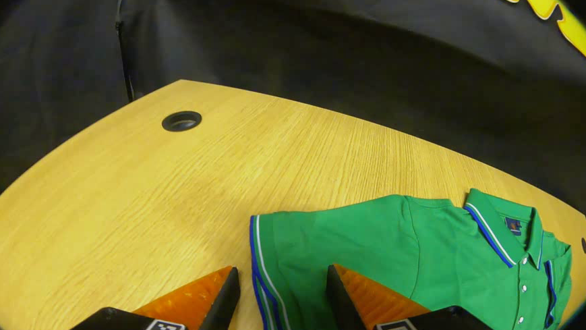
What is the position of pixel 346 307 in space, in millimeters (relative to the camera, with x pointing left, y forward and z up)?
(-27, 84, -82)

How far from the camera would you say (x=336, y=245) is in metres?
0.154

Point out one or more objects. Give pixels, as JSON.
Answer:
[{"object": "green polo shirt", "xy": [423, 256]}, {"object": "short sleeve", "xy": [289, 296]}, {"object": "wooden table", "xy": [127, 202]}]

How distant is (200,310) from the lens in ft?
0.237

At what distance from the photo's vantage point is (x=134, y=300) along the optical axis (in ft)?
0.300

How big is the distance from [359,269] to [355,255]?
0.014m

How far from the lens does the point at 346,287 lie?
102 millimetres

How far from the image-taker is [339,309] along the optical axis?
9.1 cm

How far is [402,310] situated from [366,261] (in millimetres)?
76

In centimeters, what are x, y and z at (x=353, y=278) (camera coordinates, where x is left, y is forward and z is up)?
(-3.7, 11.2, -7.9)

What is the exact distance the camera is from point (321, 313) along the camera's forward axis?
0.108 metres

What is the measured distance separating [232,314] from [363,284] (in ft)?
0.276

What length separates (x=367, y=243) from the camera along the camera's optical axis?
156 mm

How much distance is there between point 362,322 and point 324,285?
6.0 centimetres

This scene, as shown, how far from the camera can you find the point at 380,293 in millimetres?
90
